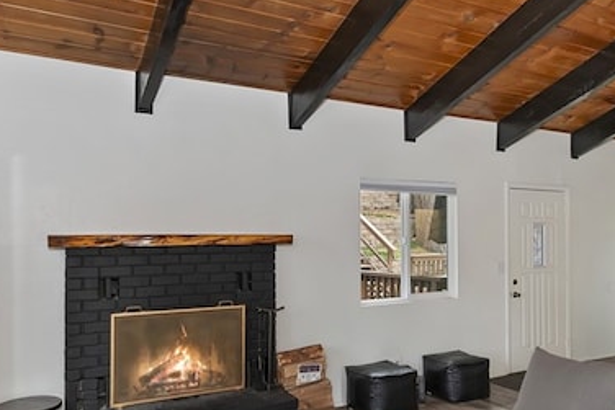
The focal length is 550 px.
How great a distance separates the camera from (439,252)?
17.2ft

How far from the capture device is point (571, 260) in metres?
5.83

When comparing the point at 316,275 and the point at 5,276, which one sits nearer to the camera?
the point at 5,276

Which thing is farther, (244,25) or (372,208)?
(372,208)

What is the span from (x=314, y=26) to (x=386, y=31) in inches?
20.5

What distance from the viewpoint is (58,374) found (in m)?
3.64

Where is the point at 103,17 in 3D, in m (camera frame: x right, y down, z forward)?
(-1.17, -1.08, 3.30)

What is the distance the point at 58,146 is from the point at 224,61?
1229 millimetres

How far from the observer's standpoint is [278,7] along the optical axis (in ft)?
10.9

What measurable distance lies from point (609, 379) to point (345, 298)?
2.56 m

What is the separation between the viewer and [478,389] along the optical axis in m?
4.65

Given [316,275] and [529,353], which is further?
[529,353]

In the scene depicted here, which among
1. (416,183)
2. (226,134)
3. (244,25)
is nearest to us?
(244,25)

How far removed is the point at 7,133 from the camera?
3574 millimetres

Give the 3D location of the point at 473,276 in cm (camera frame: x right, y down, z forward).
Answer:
(164, 71, 526)

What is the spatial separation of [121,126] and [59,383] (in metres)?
1.75

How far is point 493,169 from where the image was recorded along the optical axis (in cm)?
540

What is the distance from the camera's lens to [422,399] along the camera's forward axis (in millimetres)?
4695

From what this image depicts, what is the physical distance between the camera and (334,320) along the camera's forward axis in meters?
4.55

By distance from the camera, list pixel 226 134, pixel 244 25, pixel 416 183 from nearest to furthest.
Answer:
pixel 244 25 < pixel 226 134 < pixel 416 183

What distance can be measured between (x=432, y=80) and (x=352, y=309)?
2016 millimetres

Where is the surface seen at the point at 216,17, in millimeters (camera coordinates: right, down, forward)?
(-536, -1123, 3372)

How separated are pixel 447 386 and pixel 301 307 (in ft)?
4.77
